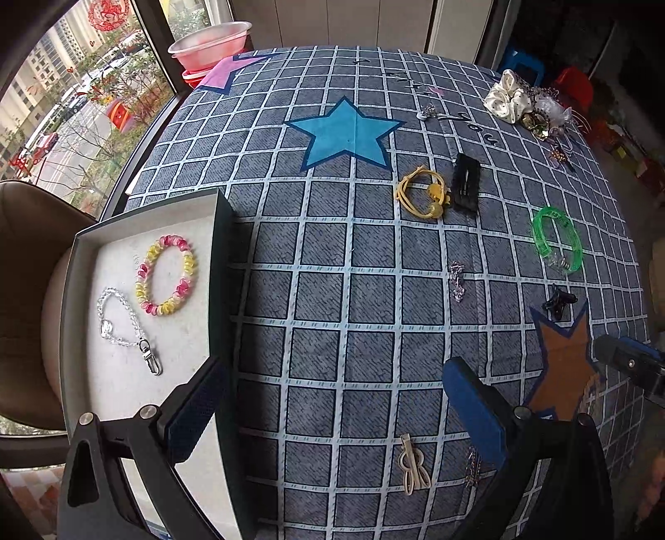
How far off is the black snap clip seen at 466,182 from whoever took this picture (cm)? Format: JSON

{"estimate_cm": 21.5}

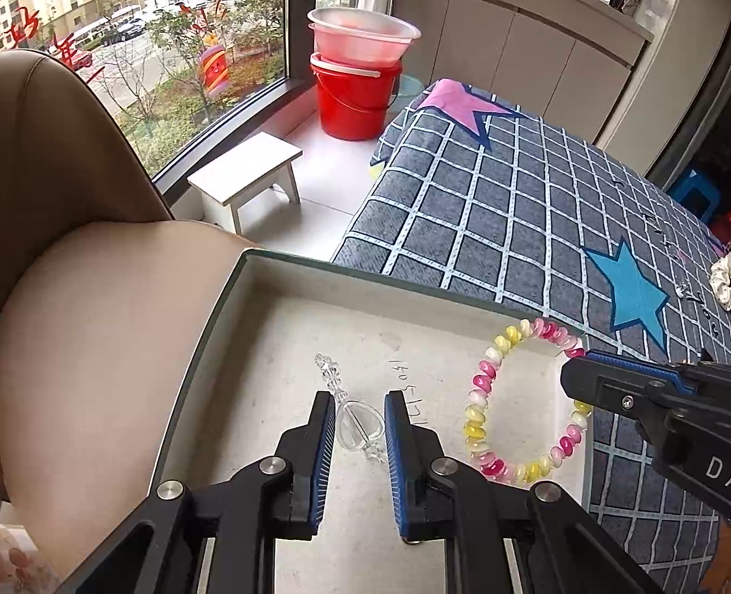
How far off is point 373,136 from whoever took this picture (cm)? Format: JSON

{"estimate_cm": 124.1}

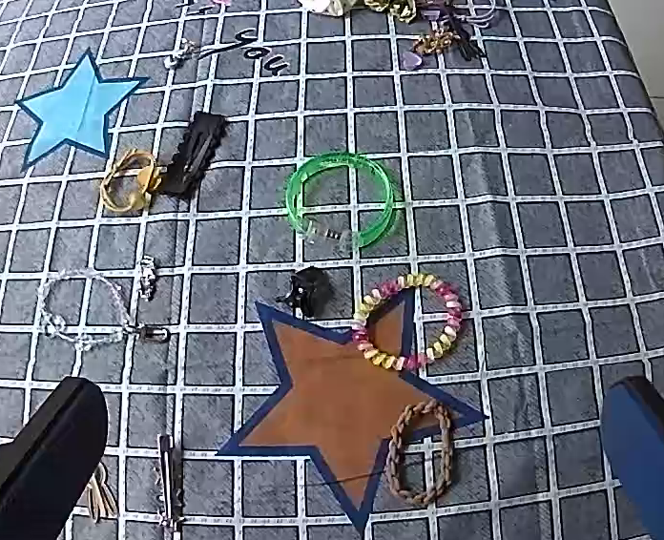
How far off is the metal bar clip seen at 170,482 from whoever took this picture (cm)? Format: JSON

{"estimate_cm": 34.6}

